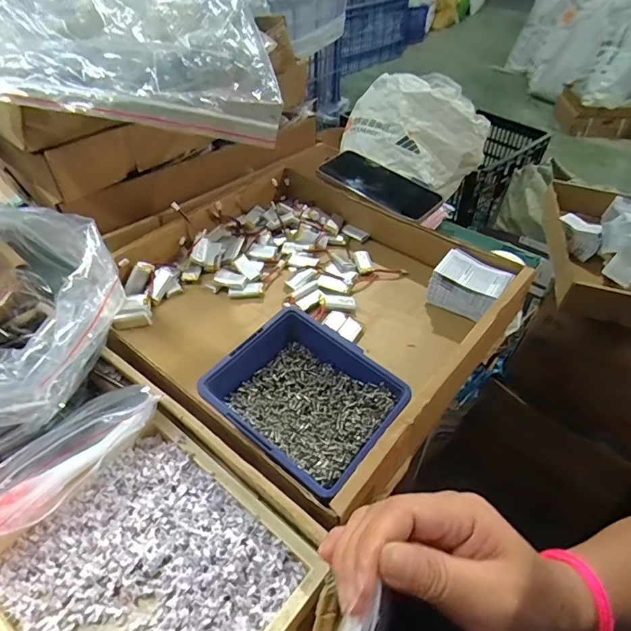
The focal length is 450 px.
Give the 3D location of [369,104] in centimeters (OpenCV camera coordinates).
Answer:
(15.8, -61.2, 131.6)

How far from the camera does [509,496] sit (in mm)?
1001

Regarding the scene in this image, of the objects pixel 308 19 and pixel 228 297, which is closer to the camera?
pixel 228 297

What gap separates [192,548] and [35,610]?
105 millimetres

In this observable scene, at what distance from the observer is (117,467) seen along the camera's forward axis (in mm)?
358

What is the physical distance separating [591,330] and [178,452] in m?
0.724

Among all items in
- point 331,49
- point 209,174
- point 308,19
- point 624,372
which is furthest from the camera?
point 331,49

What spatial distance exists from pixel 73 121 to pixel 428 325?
410mm

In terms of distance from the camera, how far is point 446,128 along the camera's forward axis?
1247 mm

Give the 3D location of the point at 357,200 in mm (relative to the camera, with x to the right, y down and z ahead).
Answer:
(55, -150, 592)

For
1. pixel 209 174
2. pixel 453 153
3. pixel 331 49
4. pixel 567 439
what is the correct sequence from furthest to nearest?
pixel 331 49
pixel 453 153
pixel 567 439
pixel 209 174

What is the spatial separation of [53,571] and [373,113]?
1305mm

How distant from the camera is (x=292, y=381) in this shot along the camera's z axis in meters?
0.413

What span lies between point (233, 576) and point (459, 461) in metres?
0.835

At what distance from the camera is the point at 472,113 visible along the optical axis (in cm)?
123.9

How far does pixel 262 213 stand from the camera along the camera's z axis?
24.77 inches

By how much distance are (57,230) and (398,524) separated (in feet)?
1.337

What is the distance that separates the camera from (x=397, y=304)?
529mm

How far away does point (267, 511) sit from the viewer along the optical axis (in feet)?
1.086

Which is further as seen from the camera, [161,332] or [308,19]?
[308,19]

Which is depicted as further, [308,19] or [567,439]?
[308,19]

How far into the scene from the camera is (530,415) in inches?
35.66

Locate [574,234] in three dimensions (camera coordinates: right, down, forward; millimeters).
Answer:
(455, -142, 797)
